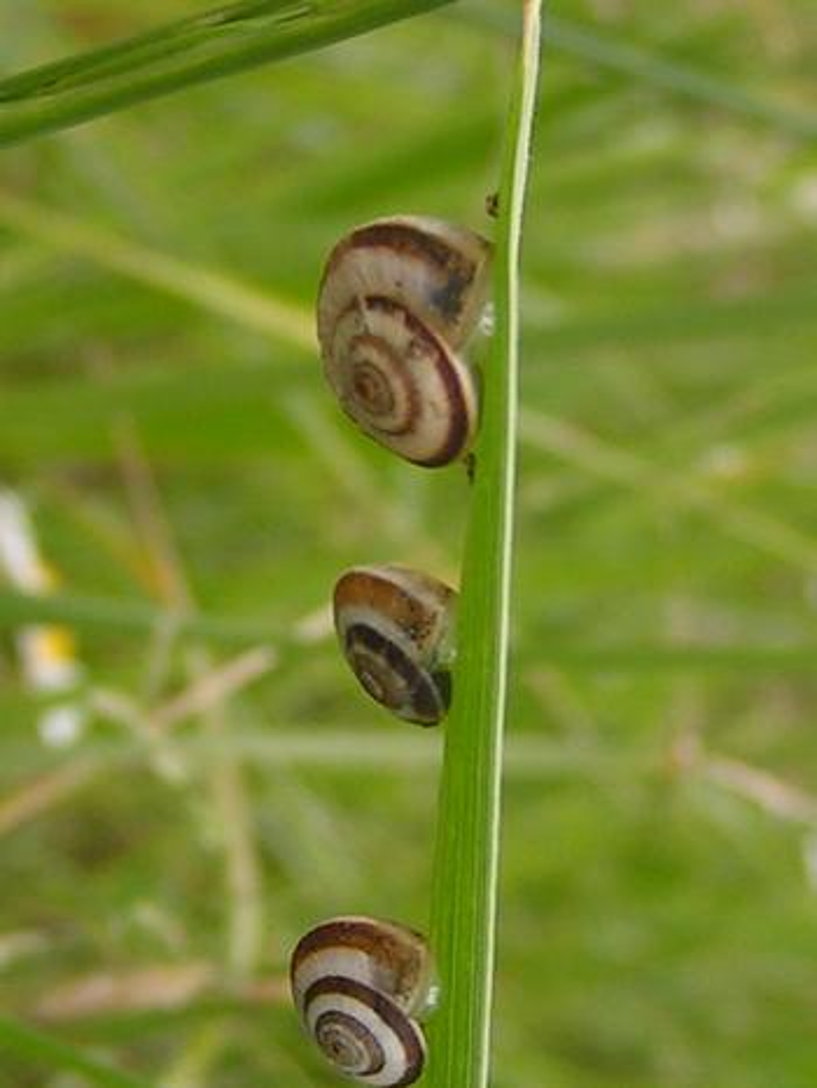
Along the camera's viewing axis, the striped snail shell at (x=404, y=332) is 0.191 metres out.
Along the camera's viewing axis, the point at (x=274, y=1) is 0.177 metres out.
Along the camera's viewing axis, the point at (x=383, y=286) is 0.191 metres out.
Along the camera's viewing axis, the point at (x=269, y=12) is 0.178 metres out.
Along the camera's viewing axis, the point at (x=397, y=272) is 0.190 metres out.
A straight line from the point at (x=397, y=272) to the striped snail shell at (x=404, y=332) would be 0.004 metres long.
